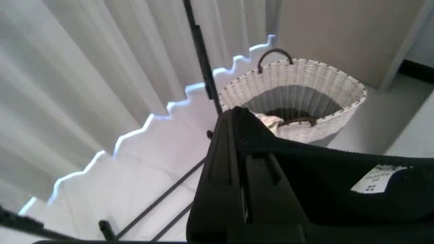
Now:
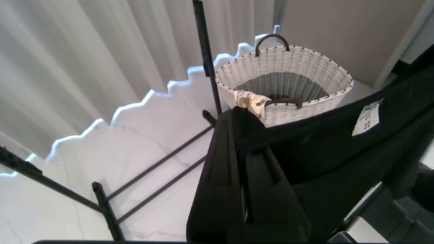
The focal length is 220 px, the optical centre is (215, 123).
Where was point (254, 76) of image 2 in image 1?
[258, 92]
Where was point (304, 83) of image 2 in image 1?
[311, 95]
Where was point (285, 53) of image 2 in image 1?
[288, 67]
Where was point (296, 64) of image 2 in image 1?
[301, 77]
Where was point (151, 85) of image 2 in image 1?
[150, 109]
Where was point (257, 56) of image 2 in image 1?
[260, 73]
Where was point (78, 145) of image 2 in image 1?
[81, 181]
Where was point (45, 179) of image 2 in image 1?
[48, 234]
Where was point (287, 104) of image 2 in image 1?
[300, 123]
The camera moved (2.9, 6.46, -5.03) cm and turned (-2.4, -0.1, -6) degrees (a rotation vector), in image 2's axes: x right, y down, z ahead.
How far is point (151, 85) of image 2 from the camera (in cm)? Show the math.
Match in image 1: (150, 109)
Lens distortion: small
Corrected for the turn = (150, 109) rotated by (2.4, 0.1, 6) degrees = (152, 93)
Shift in y = 93 - 85 = 8 px, too small to triangulate
Depth by eye ≈ 146.3 cm
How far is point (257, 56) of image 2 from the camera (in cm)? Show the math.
Match in image 1: (260, 73)
Lens distortion: small
Corrected for the turn = (260, 73) rotated by (2.4, 0.1, 6) degrees = (266, 68)
Shift in y = 68 - 56 = 12 px
Pixels from centre = 68 - 123 = -55 px
Depth = (focal length · move down - pixels from centre · move ahead) / shift = (220 · 6.46 - (-55) · (-5.03)) / 12 = (1421.2 - 276.65) / 12 = 1144.55 / 12 = 95.4 cm
